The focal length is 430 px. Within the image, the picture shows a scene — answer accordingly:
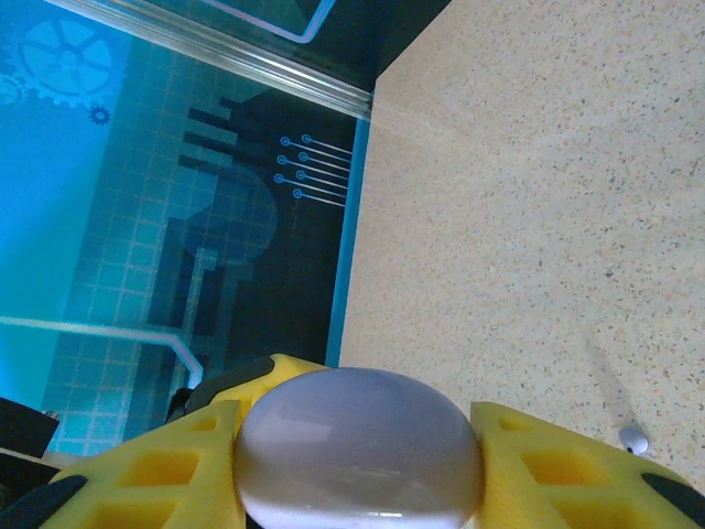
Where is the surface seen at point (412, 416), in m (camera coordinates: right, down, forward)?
(0.010, 0.026, 0.075)

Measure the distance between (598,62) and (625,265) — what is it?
0.180 meters

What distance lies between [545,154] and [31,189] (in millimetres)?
687

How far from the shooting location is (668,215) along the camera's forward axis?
0.929 ft

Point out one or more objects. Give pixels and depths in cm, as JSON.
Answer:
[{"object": "charging case", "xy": [358, 452], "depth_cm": 7.0}]

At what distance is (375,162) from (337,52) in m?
0.211

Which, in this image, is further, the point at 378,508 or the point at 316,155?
the point at 316,155

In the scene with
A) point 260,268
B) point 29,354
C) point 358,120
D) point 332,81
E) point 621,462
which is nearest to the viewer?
point 621,462

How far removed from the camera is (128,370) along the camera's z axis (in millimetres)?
648

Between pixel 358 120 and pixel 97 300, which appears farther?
pixel 358 120

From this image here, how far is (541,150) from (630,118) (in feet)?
0.271

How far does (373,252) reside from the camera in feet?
2.189

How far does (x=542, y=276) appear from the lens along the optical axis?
0.367 metres

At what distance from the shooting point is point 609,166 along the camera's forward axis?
33.0 centimetres

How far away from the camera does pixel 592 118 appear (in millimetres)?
352

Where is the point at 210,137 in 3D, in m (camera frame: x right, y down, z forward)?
(-0.248, -0.228, 0.745)

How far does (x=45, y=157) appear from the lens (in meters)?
0.635

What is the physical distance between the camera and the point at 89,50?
2.222 feet
